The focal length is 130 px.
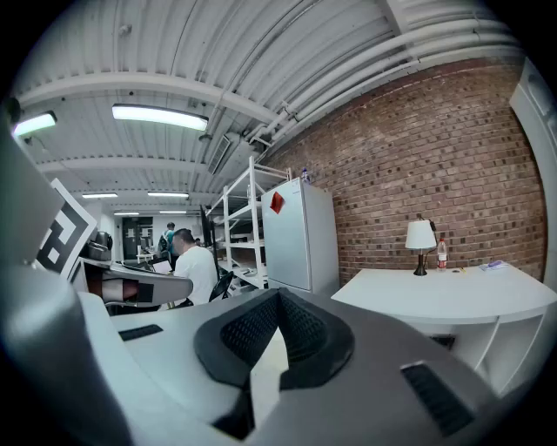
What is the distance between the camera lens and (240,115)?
5.158 feet

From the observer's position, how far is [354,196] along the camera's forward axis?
116.5cm

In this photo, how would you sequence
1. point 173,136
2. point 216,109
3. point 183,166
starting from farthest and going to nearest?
point 183,166, point 173,136, point 216,109

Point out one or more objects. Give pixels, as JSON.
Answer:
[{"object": "desk", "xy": [445, 299]}]

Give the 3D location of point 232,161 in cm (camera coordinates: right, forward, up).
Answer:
(-88.5, 224.7, 114.5)

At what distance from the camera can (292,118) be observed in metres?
1.430

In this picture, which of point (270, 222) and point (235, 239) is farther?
point (235, 239)

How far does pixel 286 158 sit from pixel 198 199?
401.6 centimetres

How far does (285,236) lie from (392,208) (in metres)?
0.941

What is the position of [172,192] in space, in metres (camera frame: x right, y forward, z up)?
(-3.017, 3.045, 0.842)

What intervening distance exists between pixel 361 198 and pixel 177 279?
1.362 metres

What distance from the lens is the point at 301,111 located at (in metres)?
1.272

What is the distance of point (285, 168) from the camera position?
188.4cm

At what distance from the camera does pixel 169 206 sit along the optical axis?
4273mm

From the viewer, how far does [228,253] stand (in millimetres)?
1947

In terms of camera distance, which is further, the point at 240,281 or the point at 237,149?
the point at 237,149

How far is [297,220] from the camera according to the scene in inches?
37.23

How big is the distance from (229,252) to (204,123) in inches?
70.58
